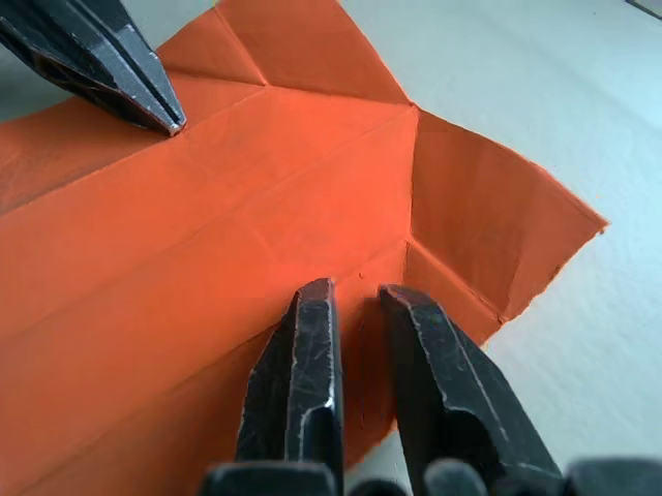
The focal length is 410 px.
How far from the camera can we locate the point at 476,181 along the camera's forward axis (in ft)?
0.392

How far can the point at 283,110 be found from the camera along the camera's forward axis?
134 millimetres

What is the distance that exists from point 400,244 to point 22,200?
107 millimetres

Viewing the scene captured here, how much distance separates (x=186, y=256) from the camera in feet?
0.354

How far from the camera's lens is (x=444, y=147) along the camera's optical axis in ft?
0.420

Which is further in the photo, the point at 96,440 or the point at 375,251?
the point at 375,251

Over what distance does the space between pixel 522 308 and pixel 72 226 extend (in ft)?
0.401

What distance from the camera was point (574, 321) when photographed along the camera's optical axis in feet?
0.353

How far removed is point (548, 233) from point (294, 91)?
0.303 ft

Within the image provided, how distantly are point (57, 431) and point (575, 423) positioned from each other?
118mm

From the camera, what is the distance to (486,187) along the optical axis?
118mm

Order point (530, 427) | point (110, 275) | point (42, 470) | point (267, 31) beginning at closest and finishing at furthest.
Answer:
point (530, 427) < point (42, 470) < point (110, 275) < point (267, 31)

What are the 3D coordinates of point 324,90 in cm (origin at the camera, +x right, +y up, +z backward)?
(-0.2, 5.4, -13.9)

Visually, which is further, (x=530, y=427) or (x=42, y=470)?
(x=42, y=470)

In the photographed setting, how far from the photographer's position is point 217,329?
9.9 cm

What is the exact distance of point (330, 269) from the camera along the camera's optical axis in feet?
0.362

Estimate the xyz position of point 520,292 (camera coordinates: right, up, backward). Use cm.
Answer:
(4.9, -1.2, -10.5)

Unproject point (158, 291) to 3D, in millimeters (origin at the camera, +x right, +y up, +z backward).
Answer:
(-44, -11, -103)

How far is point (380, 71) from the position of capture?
14.0cm

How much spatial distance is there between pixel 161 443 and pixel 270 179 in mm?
74

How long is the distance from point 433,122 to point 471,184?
2.8cm

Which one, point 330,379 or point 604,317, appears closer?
point 330,379

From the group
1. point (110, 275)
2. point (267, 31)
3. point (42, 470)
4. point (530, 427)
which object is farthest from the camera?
point (267, 31)
